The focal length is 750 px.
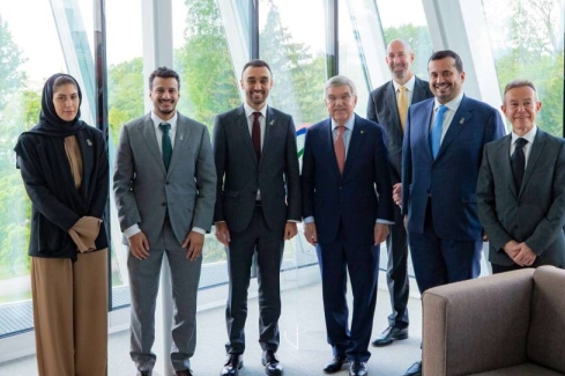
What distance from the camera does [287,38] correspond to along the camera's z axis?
6833 millimetres

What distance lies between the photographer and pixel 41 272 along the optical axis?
389 centimetres

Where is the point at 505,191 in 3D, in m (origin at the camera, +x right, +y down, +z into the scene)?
(1.13, 0.02, 3.81)

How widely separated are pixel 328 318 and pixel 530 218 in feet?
4.57

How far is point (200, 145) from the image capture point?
13.8 ft

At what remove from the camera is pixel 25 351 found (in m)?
4.93

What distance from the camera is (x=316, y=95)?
23.5ft

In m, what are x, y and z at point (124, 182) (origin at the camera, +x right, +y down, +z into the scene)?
(-0.87, -0.03, 4.10)

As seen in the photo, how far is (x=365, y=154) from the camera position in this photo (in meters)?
4.34

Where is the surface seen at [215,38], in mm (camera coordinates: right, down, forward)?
(-580, -1290, 6490)

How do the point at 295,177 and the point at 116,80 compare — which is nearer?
the point at 295,177

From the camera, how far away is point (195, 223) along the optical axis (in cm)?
416

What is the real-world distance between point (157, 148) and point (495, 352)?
205 cm

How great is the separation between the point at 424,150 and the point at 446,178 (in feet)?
0.67

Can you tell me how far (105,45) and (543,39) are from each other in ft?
9.80

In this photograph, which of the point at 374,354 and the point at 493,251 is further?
the point at 374,354

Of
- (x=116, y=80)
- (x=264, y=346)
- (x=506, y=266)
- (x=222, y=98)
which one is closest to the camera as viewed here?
(x=506, y=266)

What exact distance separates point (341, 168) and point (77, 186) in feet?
4.89

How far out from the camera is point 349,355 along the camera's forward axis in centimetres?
448

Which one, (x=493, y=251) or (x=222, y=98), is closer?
(x=493, y=251)

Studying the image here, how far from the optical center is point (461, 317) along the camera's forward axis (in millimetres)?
3162

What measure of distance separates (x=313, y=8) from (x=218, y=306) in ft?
9.32

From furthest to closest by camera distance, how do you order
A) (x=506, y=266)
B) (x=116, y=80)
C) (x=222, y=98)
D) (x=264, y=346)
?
1. (x=222, y=98)
2. (x=116, y=80)
3. (x=264, y=346)
4. (x=506, y=266)
